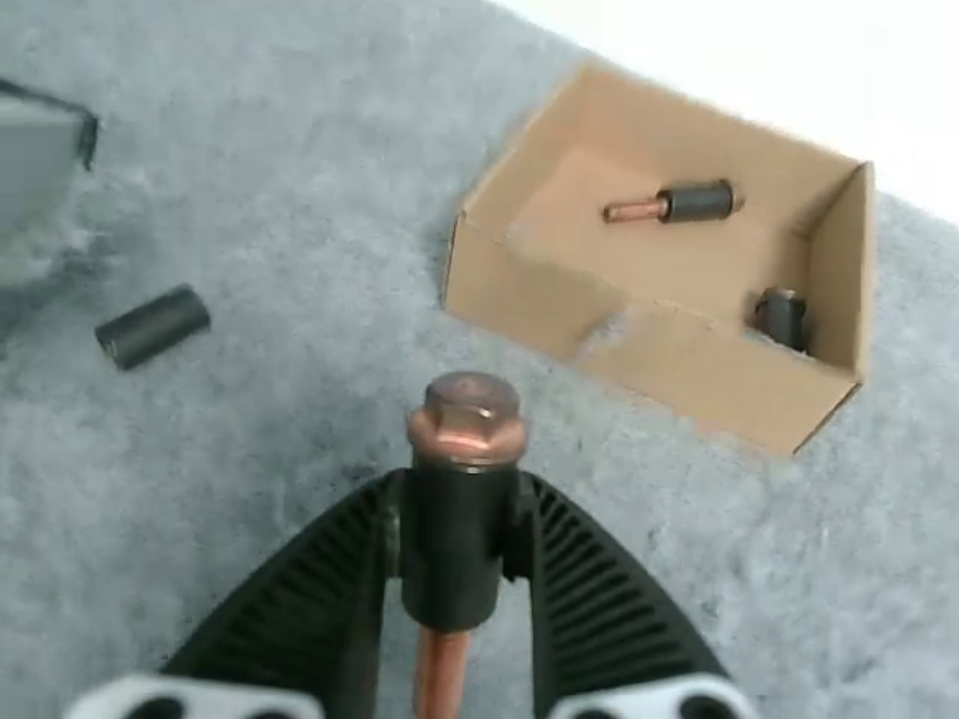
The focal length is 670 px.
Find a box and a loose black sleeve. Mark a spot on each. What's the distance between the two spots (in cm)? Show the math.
Box: pixel (645, 351), depth ≈ 24.8 cm
Loose black sleeve: pixel (153, 325), depth ≈ 23.8 cm
Difference across the image ≈ 17.5 cm
Depth difference = 24.8 − 23.8 = 1.0 cm
Straight-line distance = √(difference across the image² + depth difference²) = √(17.5² + 1.0²) = 17.5 cm
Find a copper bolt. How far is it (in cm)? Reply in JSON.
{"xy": [465, 421], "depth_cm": 10.8}
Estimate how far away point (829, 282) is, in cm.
29.2
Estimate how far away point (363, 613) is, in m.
0.091
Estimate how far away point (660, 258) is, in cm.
32.2
